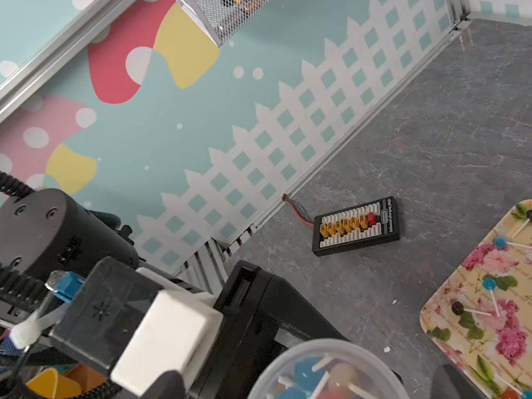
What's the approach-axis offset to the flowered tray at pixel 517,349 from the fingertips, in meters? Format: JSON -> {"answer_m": 0.212}
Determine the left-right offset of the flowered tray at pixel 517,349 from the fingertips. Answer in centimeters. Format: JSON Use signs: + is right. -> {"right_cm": 22.9}
